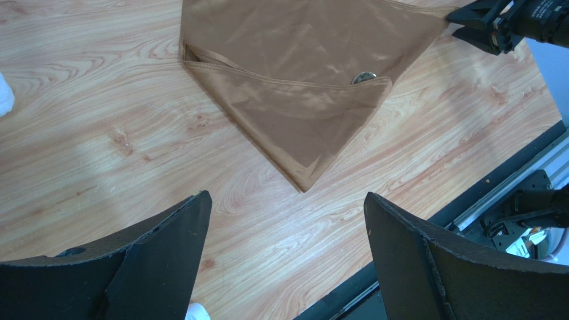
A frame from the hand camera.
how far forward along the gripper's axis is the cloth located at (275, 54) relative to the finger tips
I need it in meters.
About 0.295 m.
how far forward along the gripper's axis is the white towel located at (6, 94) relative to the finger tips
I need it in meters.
About 0.149 m.
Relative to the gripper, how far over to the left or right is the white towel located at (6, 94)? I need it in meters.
Left 0.279 m.
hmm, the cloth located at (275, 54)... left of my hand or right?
Left.
